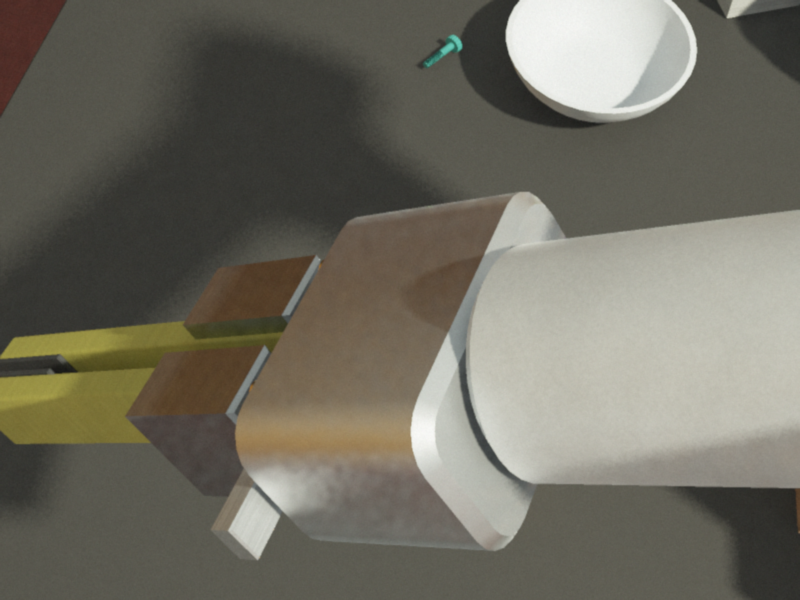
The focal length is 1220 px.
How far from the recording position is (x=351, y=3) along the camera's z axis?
689 mm

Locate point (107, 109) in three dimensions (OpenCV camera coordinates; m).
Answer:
(-0.155, -0.101, 0.645)

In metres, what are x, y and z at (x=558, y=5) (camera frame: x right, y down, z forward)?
(0.087, -0.161, 0.666)

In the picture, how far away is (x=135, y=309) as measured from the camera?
58.1 cm

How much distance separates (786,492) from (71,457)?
31.7 centimetres

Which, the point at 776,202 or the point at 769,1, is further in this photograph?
the point at 769,1

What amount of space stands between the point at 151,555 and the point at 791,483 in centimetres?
37.4

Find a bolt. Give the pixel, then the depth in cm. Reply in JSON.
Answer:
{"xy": [450, 46], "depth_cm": 66.5}

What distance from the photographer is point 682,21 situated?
2.112 feet

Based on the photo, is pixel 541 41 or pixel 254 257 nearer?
pixel 254 257

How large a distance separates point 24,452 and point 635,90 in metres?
0.363

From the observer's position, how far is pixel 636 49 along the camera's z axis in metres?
0.666

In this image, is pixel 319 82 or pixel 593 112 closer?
pixel 593 112

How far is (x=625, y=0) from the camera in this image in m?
0.665

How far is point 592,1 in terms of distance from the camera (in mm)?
668

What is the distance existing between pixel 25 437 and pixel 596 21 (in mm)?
447

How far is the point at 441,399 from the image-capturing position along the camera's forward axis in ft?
0.692

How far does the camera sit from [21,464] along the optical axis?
53.8cm
